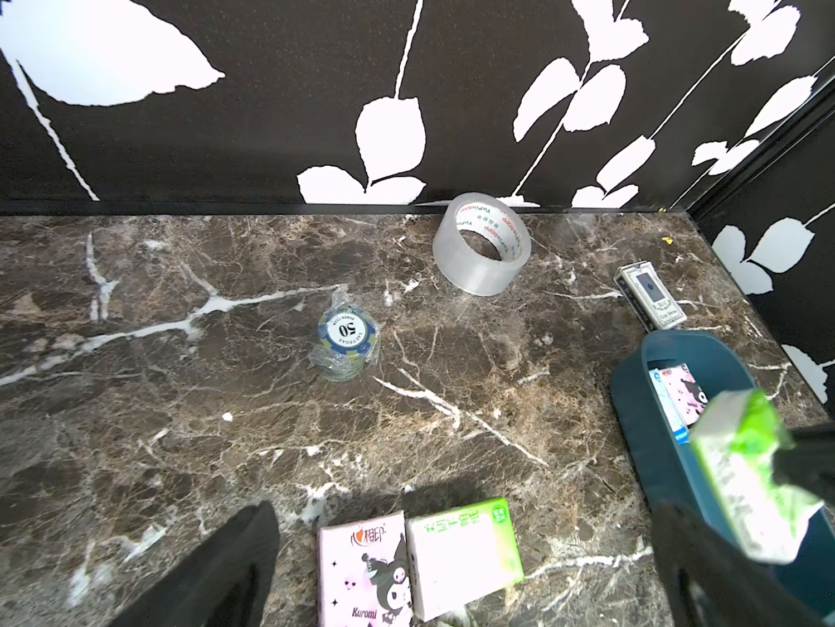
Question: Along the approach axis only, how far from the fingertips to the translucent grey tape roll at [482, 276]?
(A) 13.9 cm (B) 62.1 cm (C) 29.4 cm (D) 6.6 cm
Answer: (C)

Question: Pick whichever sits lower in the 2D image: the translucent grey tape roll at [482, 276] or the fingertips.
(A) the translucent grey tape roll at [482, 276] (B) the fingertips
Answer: (B)

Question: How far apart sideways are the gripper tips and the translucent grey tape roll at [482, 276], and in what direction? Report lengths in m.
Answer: right 0.011 m

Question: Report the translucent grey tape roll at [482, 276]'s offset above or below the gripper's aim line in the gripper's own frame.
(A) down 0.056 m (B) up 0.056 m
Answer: (A)

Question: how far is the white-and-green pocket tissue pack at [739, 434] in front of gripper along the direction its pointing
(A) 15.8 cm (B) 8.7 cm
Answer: (B)

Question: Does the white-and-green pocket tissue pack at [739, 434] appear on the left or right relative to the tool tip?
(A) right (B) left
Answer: (A)

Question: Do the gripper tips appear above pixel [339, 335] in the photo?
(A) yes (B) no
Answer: (B)

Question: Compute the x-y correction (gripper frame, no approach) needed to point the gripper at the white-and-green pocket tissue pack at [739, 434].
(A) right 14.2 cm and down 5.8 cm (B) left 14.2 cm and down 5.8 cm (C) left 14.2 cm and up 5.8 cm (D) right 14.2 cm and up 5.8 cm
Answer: (A)

